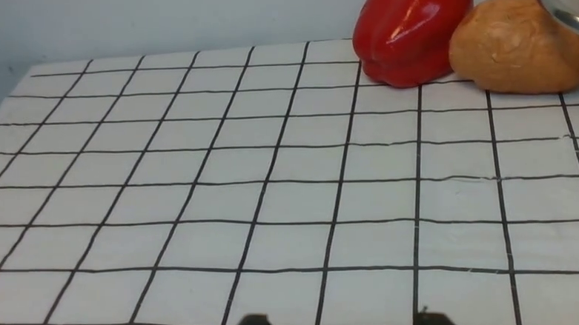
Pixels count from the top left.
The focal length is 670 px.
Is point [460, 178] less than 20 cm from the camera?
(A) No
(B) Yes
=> (A) No
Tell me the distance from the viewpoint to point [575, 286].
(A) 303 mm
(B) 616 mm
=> (A) 303 mm
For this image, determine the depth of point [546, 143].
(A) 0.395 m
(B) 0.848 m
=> (A) 0.395 m
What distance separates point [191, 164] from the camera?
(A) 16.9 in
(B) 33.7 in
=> (A) 16.9 in
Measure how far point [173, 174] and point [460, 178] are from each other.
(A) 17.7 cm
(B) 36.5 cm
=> (A) 17.7 cm
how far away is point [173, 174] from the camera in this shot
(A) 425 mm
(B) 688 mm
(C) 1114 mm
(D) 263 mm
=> (A) 425 mm
